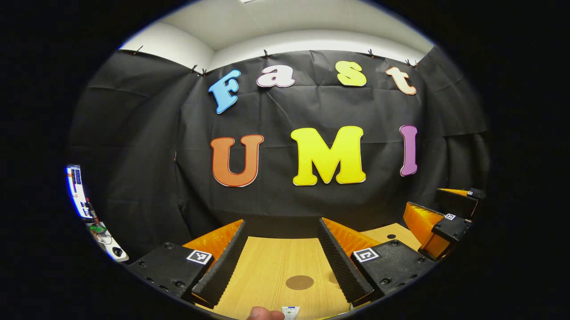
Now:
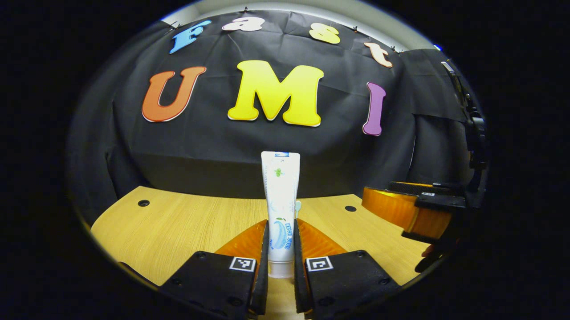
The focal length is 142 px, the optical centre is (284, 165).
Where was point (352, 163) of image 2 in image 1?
[392, 202]
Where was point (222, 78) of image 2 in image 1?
[281, 148]
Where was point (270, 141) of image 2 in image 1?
[328, 198]
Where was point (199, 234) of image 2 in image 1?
[280, 267]
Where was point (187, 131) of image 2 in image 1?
[263, 194]
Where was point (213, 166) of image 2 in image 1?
[286, 218]
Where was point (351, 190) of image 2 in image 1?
[393, 224]
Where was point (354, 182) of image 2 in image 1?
[396, 217]
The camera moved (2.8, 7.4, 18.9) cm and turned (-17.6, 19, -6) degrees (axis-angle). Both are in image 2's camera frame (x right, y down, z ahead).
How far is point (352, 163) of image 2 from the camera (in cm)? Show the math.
Same point in image 1: (392, 202)
Lens distortion: too large to triangulate
Depth by eye ~ 58.4 cm
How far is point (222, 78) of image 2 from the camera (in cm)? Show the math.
Same point in image 1: (281, 148)
Lens distortion: too large to triangulate
Depth by eye ~ 39.1 cm
